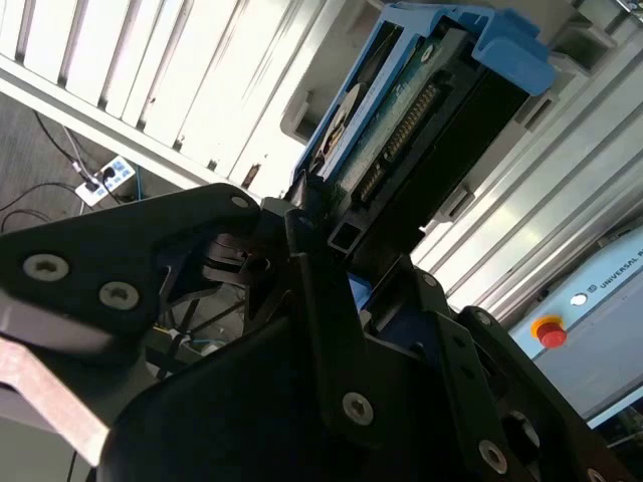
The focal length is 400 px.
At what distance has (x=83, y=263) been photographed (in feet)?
0.231

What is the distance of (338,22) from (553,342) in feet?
1.351

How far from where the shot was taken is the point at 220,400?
63mm

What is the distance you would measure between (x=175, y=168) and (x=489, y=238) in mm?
358

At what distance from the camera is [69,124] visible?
15.79 inches

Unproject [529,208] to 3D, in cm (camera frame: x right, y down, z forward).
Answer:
(22.9, -3.4, 43.2)

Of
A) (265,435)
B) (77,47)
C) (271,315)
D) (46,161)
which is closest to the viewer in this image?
(265,435)

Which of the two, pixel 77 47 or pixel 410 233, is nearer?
pixel 410 233

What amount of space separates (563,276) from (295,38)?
1.309 feet

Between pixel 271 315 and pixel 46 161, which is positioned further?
pixel 46 161

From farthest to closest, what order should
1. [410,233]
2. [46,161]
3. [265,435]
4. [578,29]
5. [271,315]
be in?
1. [46,161]
2. [578,29]
3. [410,233]
4. [271,315]
5. [265,435]

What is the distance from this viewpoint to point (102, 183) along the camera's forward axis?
127.6cm

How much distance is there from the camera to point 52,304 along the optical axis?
6.1cm

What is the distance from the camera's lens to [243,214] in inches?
4.25

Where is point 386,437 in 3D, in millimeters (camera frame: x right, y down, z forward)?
(11, 32, 63)

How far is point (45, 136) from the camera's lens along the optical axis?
1.284m

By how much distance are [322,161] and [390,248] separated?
0.068 meters

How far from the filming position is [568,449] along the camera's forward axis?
0.275ft

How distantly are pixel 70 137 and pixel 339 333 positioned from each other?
1491 millimetres

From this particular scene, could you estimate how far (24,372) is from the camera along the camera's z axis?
0.063 m

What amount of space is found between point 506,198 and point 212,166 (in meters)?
0.317

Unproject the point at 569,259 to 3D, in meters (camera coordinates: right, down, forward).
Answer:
(0.292, 0.024, 0.463)
